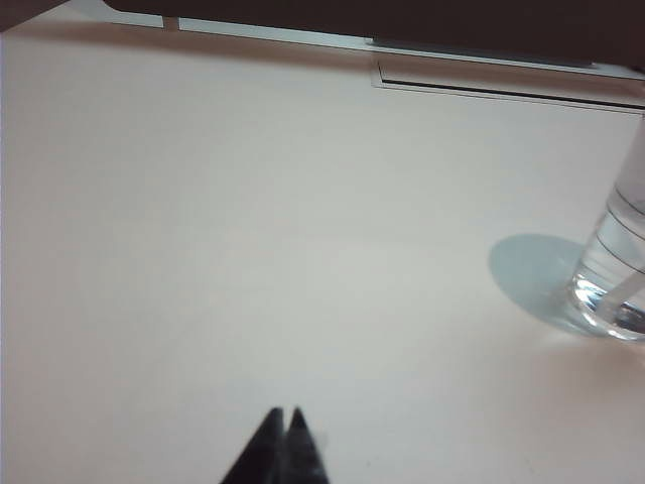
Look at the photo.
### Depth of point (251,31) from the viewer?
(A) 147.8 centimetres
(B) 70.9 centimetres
(B)

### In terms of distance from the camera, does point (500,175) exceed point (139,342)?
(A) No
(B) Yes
(B)

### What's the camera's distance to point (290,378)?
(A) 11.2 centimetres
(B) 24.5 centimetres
(B)

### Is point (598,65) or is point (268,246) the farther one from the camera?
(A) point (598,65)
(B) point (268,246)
(A)

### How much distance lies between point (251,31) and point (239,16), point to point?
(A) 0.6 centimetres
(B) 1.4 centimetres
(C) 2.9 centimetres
(C)

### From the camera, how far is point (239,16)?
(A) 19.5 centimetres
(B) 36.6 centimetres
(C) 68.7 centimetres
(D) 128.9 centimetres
(C)

